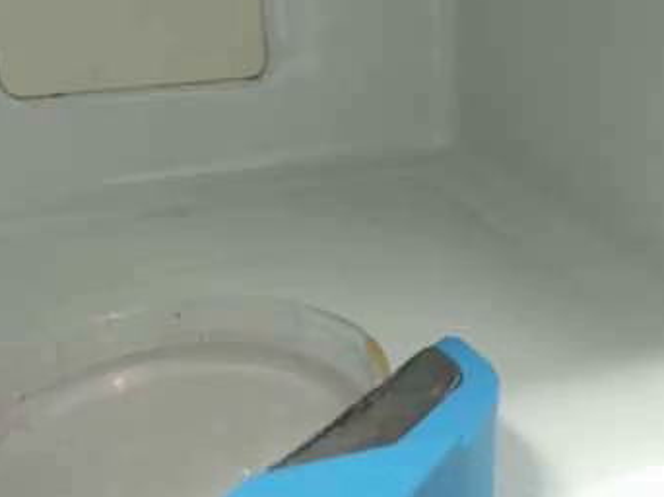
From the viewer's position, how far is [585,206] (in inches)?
11.75

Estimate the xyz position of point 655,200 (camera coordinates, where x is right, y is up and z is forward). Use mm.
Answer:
(98, 15, 258)

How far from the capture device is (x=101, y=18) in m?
0.343

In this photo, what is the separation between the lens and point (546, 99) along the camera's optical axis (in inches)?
12.36

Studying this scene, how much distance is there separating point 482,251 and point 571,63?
71 millimetres

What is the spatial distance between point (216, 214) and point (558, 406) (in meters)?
0.170

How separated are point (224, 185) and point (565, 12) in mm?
152

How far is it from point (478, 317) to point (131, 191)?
171 mm

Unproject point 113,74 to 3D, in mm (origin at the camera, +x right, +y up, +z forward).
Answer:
(-83, 67, 352)

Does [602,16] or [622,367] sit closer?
[622,367]

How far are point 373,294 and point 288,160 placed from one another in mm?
126

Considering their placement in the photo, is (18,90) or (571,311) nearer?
(571,311)

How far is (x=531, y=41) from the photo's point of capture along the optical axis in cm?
31.8

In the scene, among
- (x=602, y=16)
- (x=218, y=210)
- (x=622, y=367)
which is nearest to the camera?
(x=622, y=367)

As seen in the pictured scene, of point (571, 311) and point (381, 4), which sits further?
point (381, 4)

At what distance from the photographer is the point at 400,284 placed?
27.6cm

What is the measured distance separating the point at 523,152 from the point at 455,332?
0.117 m

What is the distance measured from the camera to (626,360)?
0.733ft

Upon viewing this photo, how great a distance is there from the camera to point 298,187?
359 millimetres

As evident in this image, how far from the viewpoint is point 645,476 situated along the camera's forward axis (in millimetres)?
181

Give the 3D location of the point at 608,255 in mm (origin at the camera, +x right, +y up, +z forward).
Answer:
(90, -2, 278)

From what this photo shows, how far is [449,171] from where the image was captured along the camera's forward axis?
36.5cm

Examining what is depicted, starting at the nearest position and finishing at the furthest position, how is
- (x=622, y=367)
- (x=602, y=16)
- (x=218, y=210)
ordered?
(x=622, y=367) → (x=602, y=16) → (x=218, y=210)
